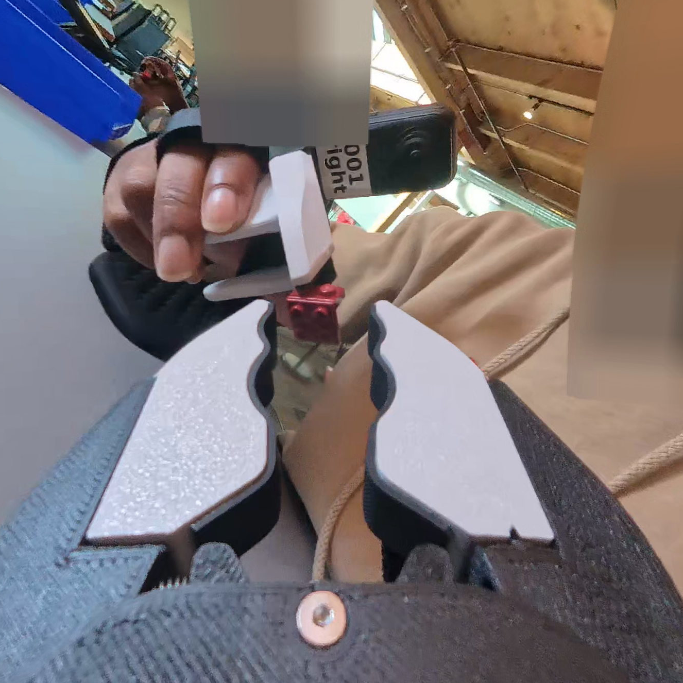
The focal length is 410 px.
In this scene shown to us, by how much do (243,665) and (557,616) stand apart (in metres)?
0.040

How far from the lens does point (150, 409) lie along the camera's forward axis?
8.3cm

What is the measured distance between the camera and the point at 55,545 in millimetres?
60

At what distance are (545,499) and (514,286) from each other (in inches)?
11.32

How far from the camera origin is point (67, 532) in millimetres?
61

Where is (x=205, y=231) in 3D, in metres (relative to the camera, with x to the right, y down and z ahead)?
(-0.051, -0.041, 0.150)

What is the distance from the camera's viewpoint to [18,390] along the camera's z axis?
0.199 m

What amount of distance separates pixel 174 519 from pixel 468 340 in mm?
282

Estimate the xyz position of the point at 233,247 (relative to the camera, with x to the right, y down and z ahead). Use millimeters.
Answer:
(-54, -47, 201)

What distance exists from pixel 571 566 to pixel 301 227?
4.21 inches

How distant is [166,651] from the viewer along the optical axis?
0.047m

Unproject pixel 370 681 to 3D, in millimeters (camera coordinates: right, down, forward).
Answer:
(3, 37, 46)

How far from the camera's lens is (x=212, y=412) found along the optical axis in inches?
3.28

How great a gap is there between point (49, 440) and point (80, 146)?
0.501 metres

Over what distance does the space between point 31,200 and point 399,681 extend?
16.90 inches

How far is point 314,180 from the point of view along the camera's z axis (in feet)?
0.473

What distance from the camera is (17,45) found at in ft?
1.818

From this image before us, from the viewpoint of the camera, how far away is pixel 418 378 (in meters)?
0.096
